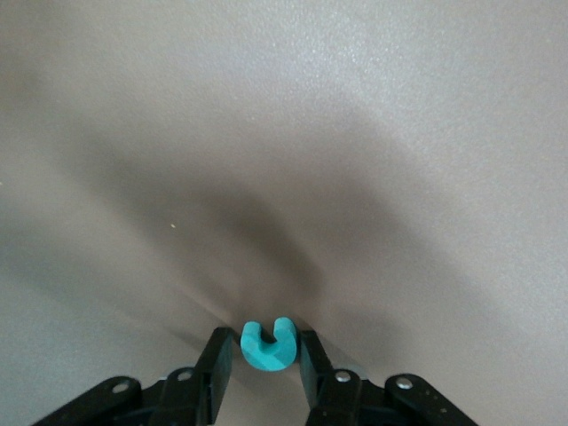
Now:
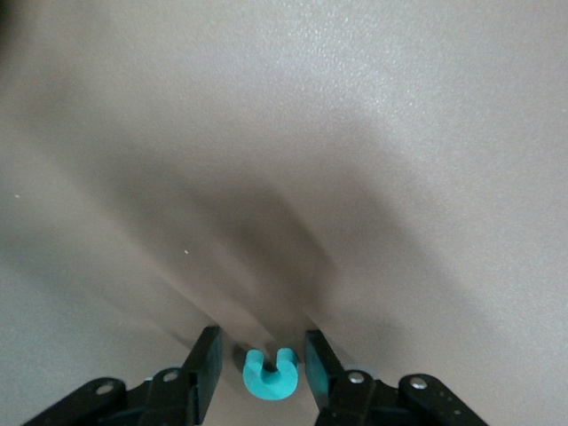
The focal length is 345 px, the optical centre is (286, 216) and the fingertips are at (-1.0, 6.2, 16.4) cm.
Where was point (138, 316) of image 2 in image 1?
[144, 314]
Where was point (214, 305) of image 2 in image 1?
[219, 303]
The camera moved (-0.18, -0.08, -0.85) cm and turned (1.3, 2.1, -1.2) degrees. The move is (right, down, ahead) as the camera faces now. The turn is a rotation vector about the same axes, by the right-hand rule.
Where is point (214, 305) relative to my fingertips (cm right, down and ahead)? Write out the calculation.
In image 1: (219, 303)
Lens distortion: small, but the parallax is too slight for a reliable depth
Depth ≈ 14.9 cm
Right of the camera = (x - centre x) * depth / focal length = (214 - 286) * 14.9 / 345 = -3.1 cm
Down from the camera = (y - centre y) * depth / focal length = (305 - 216) * 14.9 / 345 = 3.8 cm
Offset = (right, down, depth) - fingertips = (-3.1, 3.8, 14.9) - (-1.0, 6.2, 16.4) = (-2.1, -2.4, -1.5) cm
Between the fingers? no
